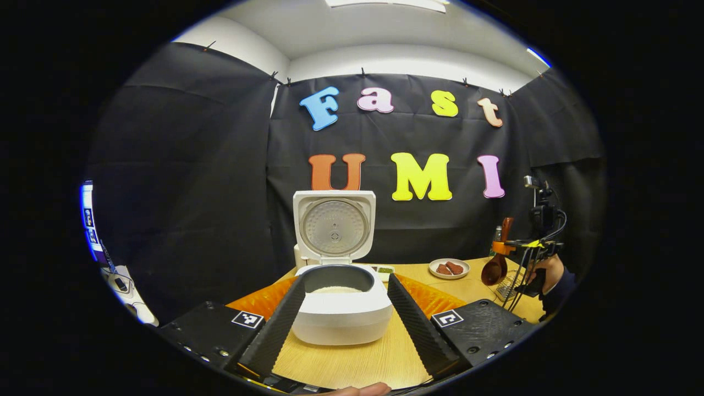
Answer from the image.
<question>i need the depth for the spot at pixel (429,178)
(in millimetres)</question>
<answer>Approximately 871 millimetres</answer>
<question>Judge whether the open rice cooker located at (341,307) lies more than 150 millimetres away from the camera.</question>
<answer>Yes</answer>
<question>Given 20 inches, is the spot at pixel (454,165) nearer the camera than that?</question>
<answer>No</answer>
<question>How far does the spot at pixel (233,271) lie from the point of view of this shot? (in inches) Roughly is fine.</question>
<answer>Approximately 26 inches</answer>
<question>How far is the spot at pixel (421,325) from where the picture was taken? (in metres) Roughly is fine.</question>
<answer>Approximately 0.07 metres</answer>
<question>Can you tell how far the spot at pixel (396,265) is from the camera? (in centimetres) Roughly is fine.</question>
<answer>Approximately 76 centimetres</answer>
